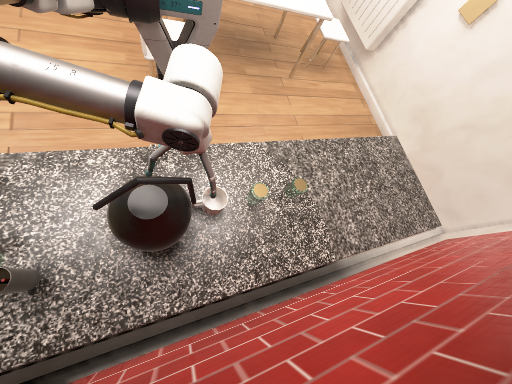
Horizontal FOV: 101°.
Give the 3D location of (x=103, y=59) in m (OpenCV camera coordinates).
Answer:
(-1.373, -1.193, 1.893)

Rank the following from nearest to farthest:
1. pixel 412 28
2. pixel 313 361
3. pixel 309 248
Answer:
pixel 313 361, pixel 309 248, pixel 412 28

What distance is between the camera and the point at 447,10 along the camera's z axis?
6.913ft

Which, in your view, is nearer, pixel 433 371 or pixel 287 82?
pixel 433 371

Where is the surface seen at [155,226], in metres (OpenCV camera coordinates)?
(-0.250, 0.086, 0.524)

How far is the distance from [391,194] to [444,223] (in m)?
1.876

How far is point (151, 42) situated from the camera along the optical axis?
591mm

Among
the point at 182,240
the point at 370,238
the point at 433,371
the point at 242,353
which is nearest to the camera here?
the point at 433,371

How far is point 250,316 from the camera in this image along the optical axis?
676mm

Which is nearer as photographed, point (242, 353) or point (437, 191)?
point (242, 353)

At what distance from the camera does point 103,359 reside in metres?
1.092

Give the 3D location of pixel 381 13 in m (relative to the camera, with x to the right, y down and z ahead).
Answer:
(1.493, -2.123, 2.501)

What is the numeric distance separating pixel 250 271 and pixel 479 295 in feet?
1.921

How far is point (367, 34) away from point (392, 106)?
972mm

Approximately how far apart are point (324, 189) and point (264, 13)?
3148 millimetres

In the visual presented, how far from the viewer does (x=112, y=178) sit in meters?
0.728

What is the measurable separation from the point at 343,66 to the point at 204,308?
11.608 feet

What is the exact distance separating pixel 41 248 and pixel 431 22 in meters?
3.563

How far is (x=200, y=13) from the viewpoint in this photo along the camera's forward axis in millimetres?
555

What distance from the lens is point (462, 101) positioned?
2094 mm

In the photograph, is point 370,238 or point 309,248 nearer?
point 309,248

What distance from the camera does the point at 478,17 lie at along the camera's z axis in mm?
1919

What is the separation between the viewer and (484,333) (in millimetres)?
293
